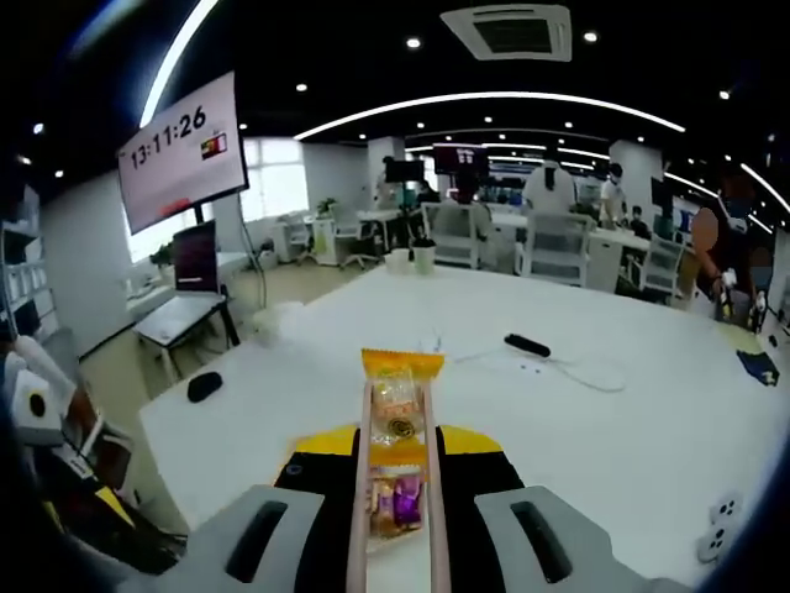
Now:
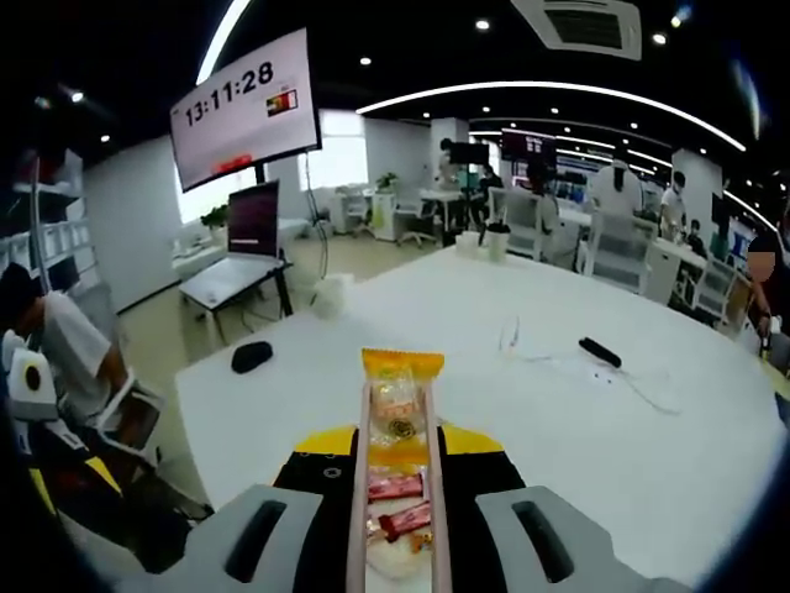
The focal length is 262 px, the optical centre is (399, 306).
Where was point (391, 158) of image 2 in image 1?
[331, 182]
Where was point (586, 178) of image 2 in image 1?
[525, 181]
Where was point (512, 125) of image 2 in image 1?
[447, 138]
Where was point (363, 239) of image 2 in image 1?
[307, 266]
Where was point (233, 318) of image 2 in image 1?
[187, 355]
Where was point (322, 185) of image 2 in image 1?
[265, 215]
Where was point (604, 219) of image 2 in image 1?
[535, 218]
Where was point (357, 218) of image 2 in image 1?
[300, 245]
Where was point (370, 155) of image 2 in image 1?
[310, 180]
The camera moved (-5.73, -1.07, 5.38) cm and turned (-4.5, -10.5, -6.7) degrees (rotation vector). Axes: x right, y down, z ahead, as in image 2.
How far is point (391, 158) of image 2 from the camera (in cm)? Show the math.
In image 1: (331, 182)
Lens distortion: too large to triangulate
Depth ~ 521.8 cm
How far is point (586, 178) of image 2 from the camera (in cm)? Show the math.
In image 1: (525, 181)
Lens distortion: too large to triangulate
Depth ~ 399.3 cm
